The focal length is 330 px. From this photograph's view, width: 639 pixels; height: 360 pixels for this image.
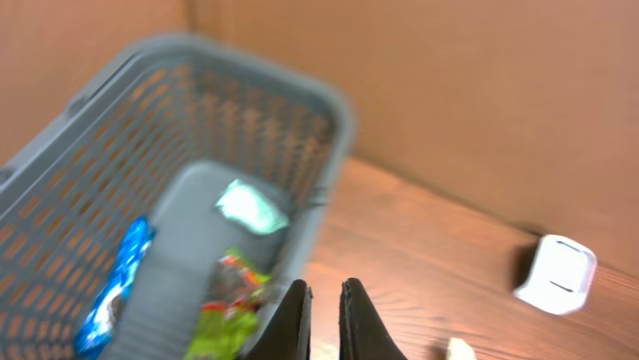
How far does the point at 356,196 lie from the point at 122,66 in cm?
46.4

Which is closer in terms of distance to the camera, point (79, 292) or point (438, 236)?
point (79, 292)

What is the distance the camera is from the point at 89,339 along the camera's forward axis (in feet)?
1.361

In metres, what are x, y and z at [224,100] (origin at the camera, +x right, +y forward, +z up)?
(-0.145, 0.485, 0.120)

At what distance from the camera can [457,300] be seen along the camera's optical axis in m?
0.606

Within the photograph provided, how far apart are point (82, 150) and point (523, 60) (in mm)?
586

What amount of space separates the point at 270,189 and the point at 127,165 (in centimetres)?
24.5

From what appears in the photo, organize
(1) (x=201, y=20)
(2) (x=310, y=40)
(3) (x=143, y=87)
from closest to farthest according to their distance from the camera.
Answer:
(3) (x=143, y=87), (2) (x=310, y=40), (1) (x=201, y=20)

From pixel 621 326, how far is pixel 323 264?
609 mm

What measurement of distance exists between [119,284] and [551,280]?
72.0 cm

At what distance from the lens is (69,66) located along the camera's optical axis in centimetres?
45.8

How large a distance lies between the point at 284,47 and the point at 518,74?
1.298 feet

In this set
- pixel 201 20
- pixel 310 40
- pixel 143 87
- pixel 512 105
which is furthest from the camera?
pixel 201 20

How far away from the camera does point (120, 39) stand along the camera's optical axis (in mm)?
522

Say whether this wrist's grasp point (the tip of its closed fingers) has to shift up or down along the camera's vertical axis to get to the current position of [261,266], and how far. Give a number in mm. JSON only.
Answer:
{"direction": "down", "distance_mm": 109}

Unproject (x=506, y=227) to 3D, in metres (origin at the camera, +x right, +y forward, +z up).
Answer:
(0.410, 0.711, -0.102)

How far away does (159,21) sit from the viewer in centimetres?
59.4

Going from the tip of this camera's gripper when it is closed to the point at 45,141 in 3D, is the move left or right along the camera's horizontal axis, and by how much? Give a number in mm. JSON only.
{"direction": "left", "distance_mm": 273}

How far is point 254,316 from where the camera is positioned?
43.7 centimetres

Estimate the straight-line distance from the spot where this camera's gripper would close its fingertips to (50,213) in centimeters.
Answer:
38.2

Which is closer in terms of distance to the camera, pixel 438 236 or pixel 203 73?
pixel 203 73

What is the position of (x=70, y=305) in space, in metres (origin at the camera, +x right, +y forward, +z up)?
(-0.330, 0.423, -0.164)

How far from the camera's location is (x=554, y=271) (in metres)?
0.593

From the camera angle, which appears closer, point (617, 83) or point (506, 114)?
point (617, 83)

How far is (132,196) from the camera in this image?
1.584 feet

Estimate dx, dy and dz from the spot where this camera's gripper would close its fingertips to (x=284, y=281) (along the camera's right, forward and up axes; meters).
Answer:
(-0.033, 0.200, -0.058)

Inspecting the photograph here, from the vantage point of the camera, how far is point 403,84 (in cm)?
56.8
